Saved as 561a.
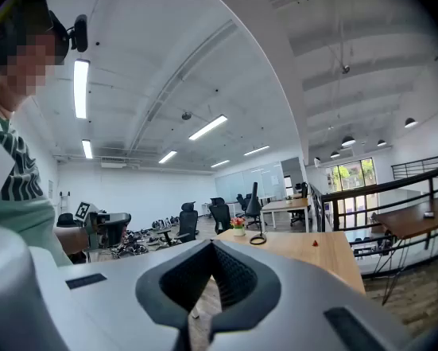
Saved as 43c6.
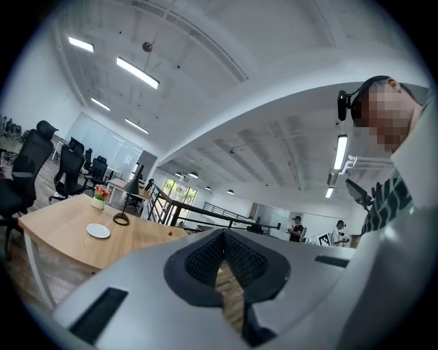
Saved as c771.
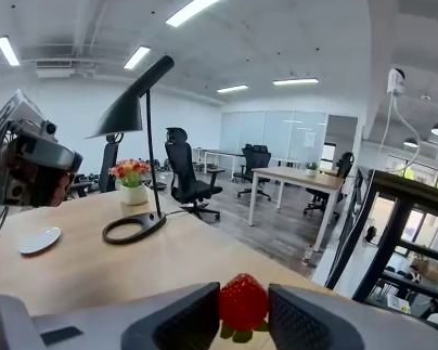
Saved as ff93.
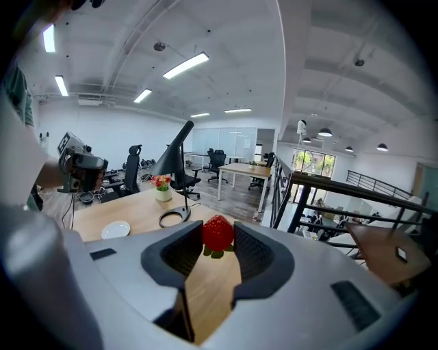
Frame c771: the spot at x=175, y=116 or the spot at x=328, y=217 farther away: The spot at x=175, y=116
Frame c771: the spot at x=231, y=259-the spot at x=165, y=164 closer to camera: The spot at x=231, y=259
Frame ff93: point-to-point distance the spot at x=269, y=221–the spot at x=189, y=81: 16.6 ft
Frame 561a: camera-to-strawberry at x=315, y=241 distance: 2.1 ft
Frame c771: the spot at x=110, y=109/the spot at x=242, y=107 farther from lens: The spot at x=242, y=107
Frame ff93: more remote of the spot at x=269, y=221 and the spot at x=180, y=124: The spot at x=180, y=124
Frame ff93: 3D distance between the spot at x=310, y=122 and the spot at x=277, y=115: 7.7 ft
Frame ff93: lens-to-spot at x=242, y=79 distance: 9.5 ft
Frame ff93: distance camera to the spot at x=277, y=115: 14.1 ft
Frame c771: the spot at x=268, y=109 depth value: 18.2 ft
